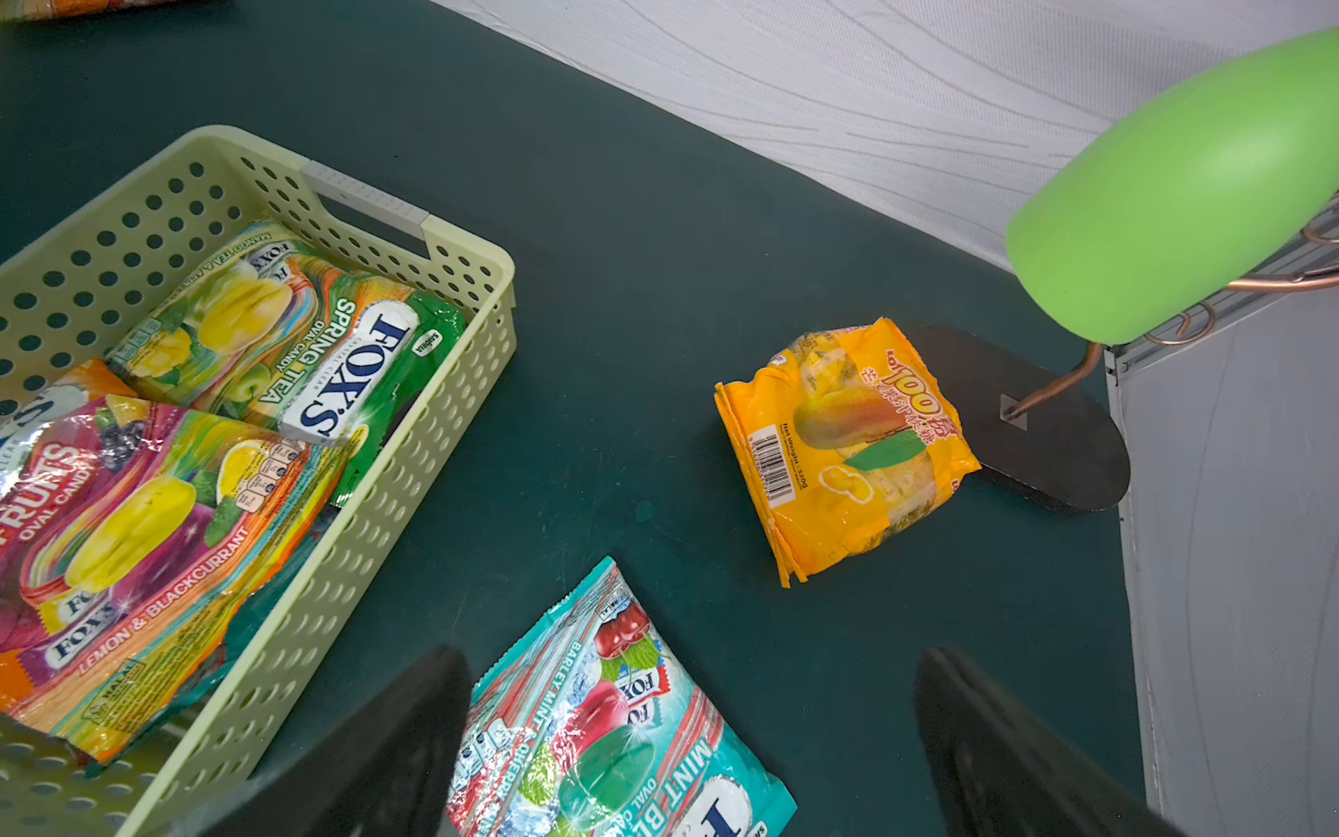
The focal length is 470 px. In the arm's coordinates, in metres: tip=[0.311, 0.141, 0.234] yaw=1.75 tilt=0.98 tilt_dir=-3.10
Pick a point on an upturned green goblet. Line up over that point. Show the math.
Upturned green goblet: pixel (1189, 188)
Where the gripper would land: (614, 681)
Error right in the image ≈ 0.192 m
Error up in the image ≈ 0.158 m
Image right, in the arm's axes = (cos(yaw), sin(yaw)) = (cos(1.75), sin(1.75)) = (-0.178, 0.984)
Image up, in the arm's axes = (-sin(yaw), cos(yaw)) = (-0.984, -0.178)
Move = error right × image right + error up × image up = 0.192 × (-0.178, 0.984) + 0.158 × (-0.984, -0.178) = (-0.190, 0.161) m
Target = tip + move = (0.311, 0.141) + (-0.190, 0.161) = (0.121, 0.302) m
Distance to move = √((-0.190)² + 0.161²) = 0.249 m
Already lined up (within 0.02 m)? 0.249 ≥ 0.02, so no
